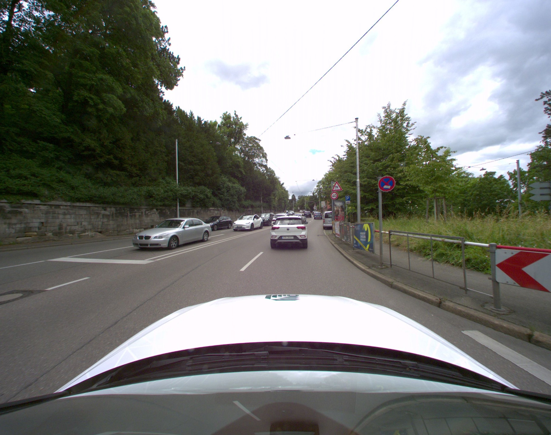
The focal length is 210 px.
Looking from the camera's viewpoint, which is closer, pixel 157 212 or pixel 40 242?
pixel 40 242

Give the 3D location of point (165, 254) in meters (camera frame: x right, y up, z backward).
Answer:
(-4.56, -1.54, -8.28)

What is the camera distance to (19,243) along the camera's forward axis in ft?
33.7

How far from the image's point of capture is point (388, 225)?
12652 mm

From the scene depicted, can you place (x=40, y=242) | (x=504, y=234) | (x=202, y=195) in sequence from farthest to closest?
(x=202, y=195), (x=40, y=242), (x=504, y=234)

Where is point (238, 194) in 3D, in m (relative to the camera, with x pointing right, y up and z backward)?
(-6.35, 3.31, -32.24)

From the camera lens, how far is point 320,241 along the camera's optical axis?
1223 centimetres

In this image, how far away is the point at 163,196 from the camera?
1834 cm

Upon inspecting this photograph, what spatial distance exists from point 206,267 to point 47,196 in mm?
11948

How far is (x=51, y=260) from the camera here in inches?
288

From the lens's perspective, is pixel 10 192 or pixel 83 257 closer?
pixel 83 257

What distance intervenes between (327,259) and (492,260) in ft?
15.1

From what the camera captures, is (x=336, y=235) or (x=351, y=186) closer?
(x=336, y=235)

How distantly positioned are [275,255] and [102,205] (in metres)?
13.4

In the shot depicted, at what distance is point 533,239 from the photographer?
15.5 feet

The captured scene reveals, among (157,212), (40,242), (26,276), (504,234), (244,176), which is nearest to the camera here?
(504,234)

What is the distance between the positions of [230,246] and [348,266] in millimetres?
6079

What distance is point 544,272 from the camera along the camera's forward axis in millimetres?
2697

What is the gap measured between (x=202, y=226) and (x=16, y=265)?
6858 millimetres

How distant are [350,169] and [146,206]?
19.1m

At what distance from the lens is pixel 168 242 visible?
30.9 feet

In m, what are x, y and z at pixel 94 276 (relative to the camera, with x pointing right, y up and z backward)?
(-4.90, -1.56, -5.45)

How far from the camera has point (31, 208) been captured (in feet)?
35.0
